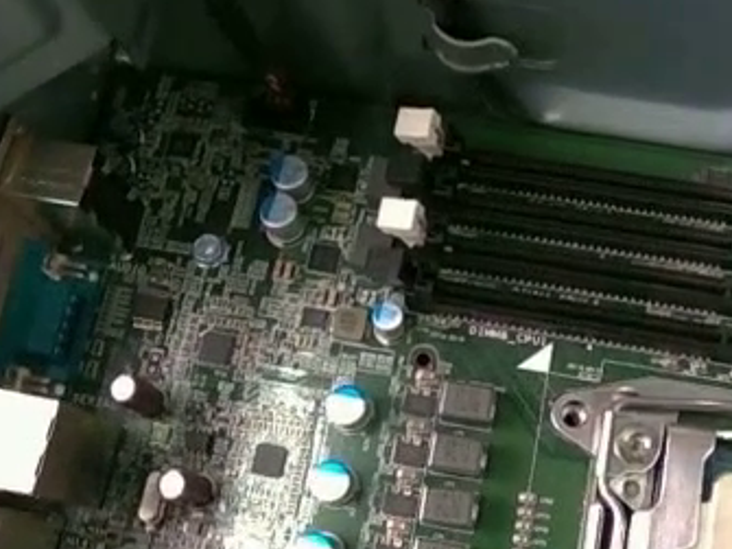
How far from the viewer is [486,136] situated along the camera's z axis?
0.19m

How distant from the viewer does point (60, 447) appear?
0.519 ft

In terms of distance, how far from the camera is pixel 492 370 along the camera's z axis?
17.5cm

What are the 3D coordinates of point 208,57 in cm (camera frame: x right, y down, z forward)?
(-3.4, -4.7, 19.9)

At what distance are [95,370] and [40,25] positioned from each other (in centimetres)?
7.3

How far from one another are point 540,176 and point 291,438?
7.6 cm

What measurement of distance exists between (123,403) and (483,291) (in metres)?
0.07

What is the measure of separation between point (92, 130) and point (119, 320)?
4.4cm

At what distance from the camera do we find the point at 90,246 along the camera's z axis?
19.4 centimetres

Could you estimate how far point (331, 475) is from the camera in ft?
0.54

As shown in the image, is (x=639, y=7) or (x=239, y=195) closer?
(x=639, y=7)

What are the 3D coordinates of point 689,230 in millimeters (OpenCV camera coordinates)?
(67, -9, 175)

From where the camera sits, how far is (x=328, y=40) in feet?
0.60

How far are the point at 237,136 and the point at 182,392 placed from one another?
5.9 centimetres

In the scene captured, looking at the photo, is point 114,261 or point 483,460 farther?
point 114,261

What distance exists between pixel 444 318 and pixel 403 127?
0.04 meters

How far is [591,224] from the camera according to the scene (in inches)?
7.09

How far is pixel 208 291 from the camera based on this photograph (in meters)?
0.19

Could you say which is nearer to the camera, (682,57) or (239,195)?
(682,57)

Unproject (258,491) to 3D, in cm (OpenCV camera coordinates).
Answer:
(-2.1, 4.3, 17.3)

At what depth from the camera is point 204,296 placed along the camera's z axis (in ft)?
0.62
